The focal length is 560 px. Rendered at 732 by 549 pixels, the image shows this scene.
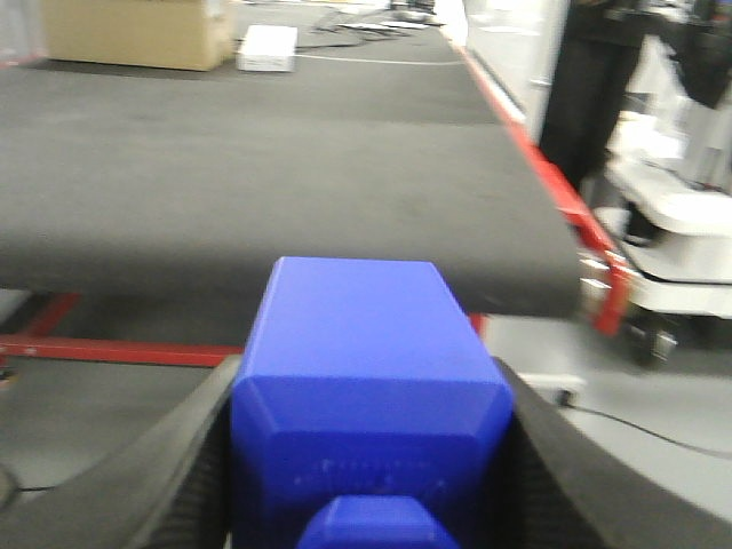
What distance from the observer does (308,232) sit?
28.52 inches

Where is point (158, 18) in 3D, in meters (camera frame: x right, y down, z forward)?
(-0.548, -0.622, 1.496)

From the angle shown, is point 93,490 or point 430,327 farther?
point 430,327

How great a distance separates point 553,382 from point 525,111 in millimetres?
761

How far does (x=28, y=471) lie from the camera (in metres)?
1.328

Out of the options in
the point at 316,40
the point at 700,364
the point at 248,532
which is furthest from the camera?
the point at 316,40

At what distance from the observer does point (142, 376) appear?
161.8 cm

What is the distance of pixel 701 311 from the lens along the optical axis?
170.7cm

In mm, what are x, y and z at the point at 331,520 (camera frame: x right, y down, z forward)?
(-5, 36, 77)

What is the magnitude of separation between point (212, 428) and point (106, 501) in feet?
0.069

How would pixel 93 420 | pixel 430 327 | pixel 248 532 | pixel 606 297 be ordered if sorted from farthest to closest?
pixel 93 420 > pixel 606 297 > pixel 430 327 > pixel 248 532

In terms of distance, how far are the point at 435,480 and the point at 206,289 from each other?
642 millimetres

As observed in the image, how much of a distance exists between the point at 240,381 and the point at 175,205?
2.397 feet

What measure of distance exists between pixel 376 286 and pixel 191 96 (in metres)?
1.294

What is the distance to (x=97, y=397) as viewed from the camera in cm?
154.4

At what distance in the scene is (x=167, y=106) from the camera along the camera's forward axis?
1214mm

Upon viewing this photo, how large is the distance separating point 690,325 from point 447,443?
2.027 m

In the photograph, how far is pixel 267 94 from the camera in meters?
1.368

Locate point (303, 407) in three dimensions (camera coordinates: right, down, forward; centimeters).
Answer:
(-1.0, 2.4, 8.8)

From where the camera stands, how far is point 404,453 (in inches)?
3.46

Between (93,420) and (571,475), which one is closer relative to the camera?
(571,475)

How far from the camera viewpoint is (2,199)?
2.521 feet

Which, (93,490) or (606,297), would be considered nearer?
(93,490)
